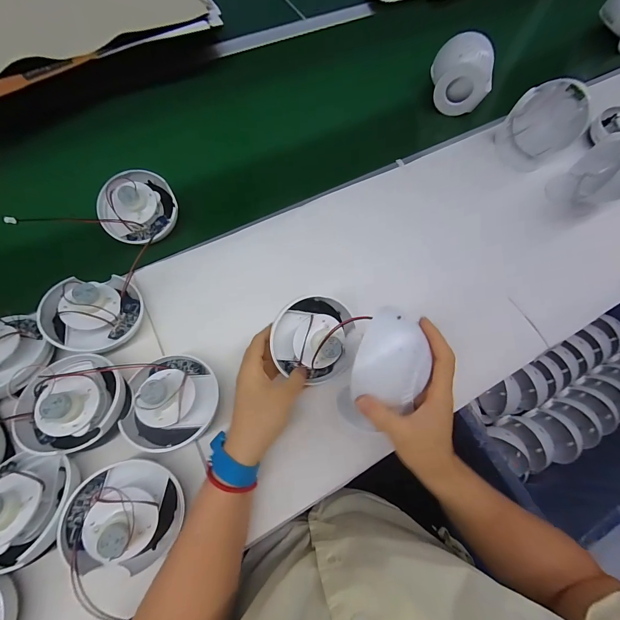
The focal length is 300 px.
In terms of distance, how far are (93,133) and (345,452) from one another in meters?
0.713

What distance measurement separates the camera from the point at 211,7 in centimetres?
57.5

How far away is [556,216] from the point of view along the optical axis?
53.8 cm

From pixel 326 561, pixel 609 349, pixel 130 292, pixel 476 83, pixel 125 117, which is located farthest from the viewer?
pixel 609 349

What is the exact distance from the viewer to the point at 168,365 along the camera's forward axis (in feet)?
1.208

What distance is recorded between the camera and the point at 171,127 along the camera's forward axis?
67.7 cm

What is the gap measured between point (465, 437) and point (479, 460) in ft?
0.137

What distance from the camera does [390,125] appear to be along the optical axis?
0.703 meters

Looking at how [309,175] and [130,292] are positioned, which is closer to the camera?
[130,292]

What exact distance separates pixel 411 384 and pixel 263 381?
0.496 feet

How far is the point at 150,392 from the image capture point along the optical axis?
312 millimetres

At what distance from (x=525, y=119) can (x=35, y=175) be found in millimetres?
861

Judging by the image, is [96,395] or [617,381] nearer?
[96,395]

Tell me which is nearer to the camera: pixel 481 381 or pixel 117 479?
pixel 117 479

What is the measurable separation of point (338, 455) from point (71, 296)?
14.35 inches

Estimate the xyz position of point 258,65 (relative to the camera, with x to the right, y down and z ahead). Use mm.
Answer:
(-122, -575, 711)

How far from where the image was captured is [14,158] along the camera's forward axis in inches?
19.87

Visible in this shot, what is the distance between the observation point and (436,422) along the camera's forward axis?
29.1 centimetres

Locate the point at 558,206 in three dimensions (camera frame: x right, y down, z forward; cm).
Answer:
(44.3, -18.5, 53.8)

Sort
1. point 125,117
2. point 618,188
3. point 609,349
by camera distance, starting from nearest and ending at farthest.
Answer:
point 618,188
point 125,117
point 609,349

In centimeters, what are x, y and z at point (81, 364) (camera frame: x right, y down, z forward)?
(-27.0, 6.5, 35.7)

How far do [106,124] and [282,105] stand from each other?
403mm

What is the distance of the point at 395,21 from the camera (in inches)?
28.19
